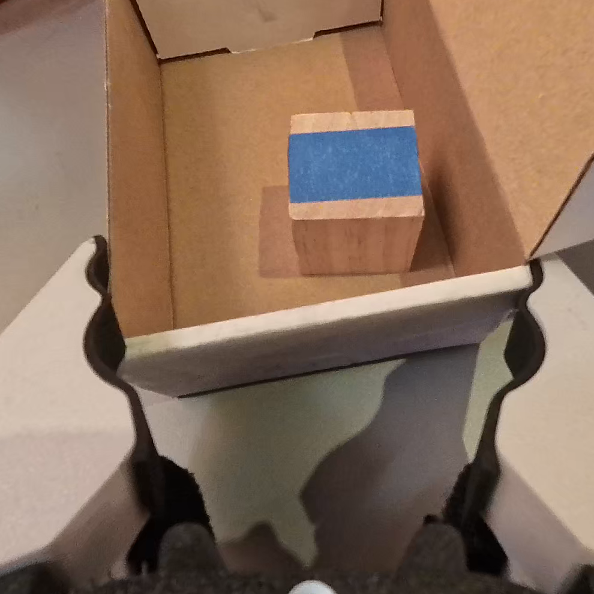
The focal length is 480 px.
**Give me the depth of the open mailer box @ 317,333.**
Close to 118mm.

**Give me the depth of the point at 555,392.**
Close to 79mm.

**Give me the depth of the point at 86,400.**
Close to 81mm.

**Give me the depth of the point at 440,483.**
Close to 146mm.

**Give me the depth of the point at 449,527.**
Close to 61mm.

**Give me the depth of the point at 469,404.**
Close to 153mm.

